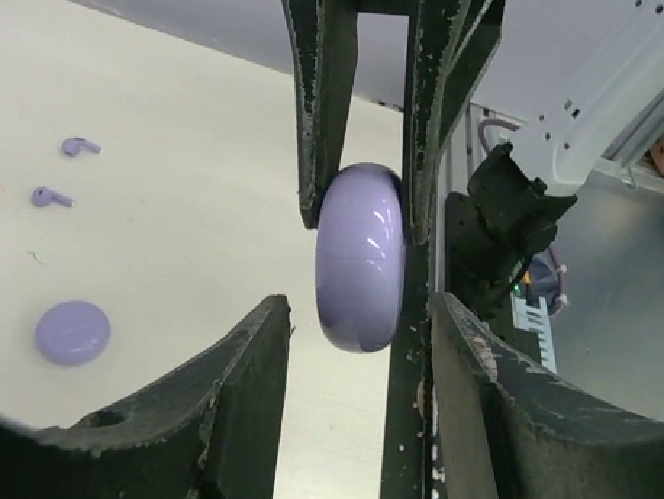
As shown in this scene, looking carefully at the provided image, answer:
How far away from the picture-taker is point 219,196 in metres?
0.567

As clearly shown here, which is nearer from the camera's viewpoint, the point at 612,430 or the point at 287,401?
the point at 612,430

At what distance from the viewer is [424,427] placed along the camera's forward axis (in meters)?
0.478

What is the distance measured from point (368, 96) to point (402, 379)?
461 millimetres

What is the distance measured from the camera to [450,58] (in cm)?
12.5

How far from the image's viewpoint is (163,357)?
44.9 centimetres

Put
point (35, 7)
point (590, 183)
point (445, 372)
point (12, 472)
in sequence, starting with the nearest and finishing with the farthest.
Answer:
1. point (12, 472)
2. point (445, 372)
3. point (35, 7)
4. point (590, 183)

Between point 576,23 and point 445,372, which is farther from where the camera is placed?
point 576,23

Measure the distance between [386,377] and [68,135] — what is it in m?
0.383

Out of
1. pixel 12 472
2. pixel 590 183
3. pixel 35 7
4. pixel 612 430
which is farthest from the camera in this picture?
pixel 590 183

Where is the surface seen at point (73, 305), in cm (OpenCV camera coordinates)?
(-19.5, 4.2, 43.9)

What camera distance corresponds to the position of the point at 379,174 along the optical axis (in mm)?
136

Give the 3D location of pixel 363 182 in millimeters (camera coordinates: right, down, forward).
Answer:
(7, -16, 133)

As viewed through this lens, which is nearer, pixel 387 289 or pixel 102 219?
pixel 387 289

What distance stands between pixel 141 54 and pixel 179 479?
69.1 cm

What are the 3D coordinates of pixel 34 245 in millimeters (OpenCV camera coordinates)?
(-244, -3, 478)

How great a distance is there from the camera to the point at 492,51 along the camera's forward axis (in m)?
0.167

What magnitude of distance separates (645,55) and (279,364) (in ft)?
1.277

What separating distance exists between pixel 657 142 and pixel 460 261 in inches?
18.79

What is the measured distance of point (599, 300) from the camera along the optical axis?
622mm

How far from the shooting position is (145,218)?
0.526 metres

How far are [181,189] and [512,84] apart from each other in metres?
0.488

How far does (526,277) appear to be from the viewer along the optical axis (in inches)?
23.95
